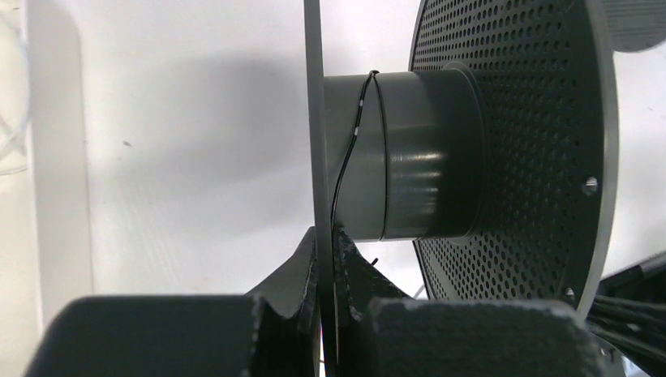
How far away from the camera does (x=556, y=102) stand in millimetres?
102

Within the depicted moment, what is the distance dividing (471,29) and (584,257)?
0.328 ft

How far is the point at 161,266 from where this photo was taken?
0.294 metres

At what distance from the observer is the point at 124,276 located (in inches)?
11.28

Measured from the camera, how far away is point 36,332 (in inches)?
10.64

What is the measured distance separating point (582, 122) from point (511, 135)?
2.7cm

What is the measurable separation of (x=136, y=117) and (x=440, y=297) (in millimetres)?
268

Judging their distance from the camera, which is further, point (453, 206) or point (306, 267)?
point (453, 206)

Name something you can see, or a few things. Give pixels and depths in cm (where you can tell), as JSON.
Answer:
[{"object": "thin dark cable", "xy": [358, 116]}, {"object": "grey hub", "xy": [408, 156], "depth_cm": 14.9}]

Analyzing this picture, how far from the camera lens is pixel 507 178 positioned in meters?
0.123

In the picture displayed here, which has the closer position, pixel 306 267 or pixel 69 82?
pixel 306 267

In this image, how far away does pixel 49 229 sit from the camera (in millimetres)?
218

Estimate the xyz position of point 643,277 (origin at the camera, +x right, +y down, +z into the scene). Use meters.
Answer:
(0.390, 0.112, 0.432)

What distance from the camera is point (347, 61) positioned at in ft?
1.102

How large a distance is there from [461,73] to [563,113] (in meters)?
0.063

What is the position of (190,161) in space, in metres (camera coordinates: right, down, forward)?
(-0.121, -0.023, 0.300)

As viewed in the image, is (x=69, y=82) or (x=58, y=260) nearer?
(x=58, y=260)

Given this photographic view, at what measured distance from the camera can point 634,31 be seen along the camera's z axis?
35.1cm
